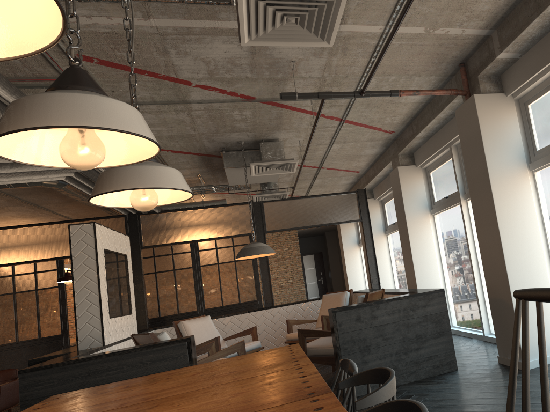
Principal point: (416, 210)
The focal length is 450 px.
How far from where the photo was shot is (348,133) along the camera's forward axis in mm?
6344

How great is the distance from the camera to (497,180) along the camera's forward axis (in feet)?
14.2

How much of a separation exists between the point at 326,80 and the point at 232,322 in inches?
174

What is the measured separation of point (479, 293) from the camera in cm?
582

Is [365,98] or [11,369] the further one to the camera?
[11,369]

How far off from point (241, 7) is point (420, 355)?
336cm

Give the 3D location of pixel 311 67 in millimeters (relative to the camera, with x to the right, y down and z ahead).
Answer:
(-992, -1349, 4206)

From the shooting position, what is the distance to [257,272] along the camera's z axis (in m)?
8.93

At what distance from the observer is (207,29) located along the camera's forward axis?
11.0ft

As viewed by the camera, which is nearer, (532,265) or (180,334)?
(532,265)

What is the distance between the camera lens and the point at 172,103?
446 cm

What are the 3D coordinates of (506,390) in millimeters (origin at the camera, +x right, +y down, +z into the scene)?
(725, 1452, 3594)

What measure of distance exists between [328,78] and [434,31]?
1205 millimetres

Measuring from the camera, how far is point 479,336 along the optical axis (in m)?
5.89

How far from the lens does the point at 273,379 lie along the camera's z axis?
1.66 metres

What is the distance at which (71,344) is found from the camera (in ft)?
28.2

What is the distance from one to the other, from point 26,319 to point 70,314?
3774mm

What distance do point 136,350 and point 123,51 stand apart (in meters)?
2.38

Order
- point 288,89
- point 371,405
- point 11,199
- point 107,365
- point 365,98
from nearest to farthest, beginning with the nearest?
point 371,405 → point 107,365 → point 288,89 → point 365,98 → point 11,199

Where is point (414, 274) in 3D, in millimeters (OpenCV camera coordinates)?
(-24, 985, 6824)

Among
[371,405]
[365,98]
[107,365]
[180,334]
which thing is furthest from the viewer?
[180,334]

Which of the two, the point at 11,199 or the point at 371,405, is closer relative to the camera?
the point at 371,405

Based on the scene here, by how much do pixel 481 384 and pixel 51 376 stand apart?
3.41 meters
